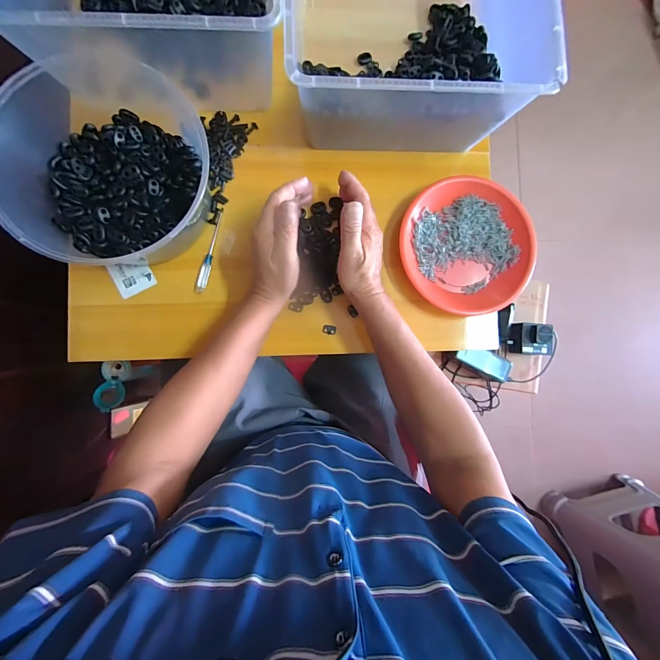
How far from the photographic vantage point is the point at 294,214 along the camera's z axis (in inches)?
13.38

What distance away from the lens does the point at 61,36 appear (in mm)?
362

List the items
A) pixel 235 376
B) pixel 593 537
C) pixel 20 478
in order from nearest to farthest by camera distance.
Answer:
1. pixel 235 376
2. pixel 20 478
3. pixel 593 537

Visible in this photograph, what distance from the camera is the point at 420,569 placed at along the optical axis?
22.9 cm

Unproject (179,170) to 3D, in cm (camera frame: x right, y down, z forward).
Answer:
(-19.3, -20.5, 39.9)

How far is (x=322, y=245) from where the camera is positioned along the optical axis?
17.27 inches

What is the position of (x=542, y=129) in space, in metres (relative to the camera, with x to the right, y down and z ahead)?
(1.011, -0.957, 1.476)

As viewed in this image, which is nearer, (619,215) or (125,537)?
(125,537)

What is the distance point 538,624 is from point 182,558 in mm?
239

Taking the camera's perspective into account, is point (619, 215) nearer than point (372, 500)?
No

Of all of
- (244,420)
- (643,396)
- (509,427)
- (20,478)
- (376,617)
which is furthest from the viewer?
(643,396)

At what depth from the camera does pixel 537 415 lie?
5.471 feet

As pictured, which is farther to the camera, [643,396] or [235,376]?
[643,396]

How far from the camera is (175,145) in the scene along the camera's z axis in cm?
40.2

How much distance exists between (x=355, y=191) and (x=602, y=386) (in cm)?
165.1

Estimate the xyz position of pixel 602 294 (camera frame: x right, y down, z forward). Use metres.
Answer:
(1.196, -0.158, 1.363)

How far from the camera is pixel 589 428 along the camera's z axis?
1.50 metres

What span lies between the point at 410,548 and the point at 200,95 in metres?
0.59

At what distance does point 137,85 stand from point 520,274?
1.970 ft

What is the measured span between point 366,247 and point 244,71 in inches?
12.23

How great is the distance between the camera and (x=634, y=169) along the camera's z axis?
1.22m

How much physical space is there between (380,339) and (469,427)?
141 mm

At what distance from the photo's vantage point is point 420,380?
14.56 inches
